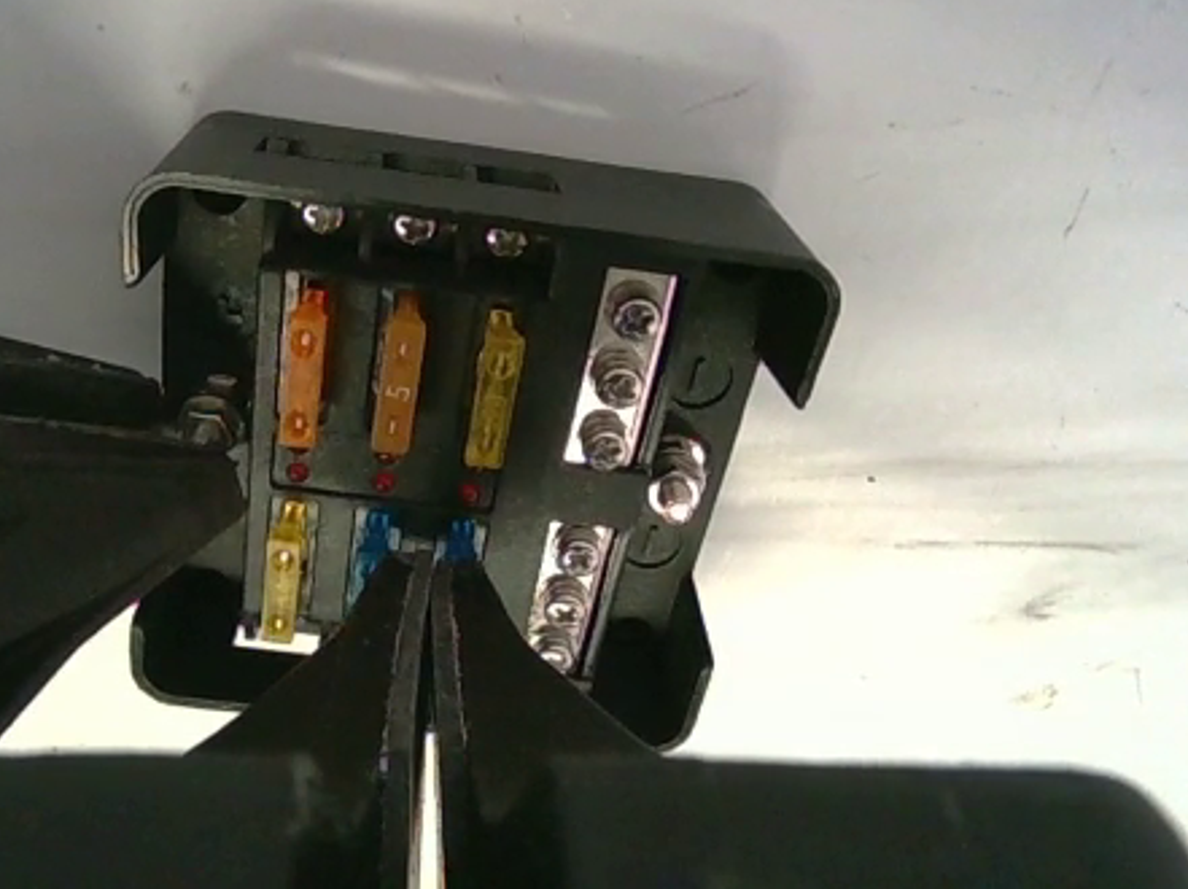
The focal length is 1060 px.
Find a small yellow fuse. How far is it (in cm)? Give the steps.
Pixel: (505, 346)
Edge pixels: (482, 466), (508, 312)
Apparent size = √((508 - 482)² + (466 - 312)²) = 156 px
Real size ≈ 2.2 cm
Depth = focal length × real size / apparent size = 1060 × 2.2 / 156 = 14.9 cm
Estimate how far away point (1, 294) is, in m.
0.168
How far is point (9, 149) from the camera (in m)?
0.156
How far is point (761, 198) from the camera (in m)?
0.152
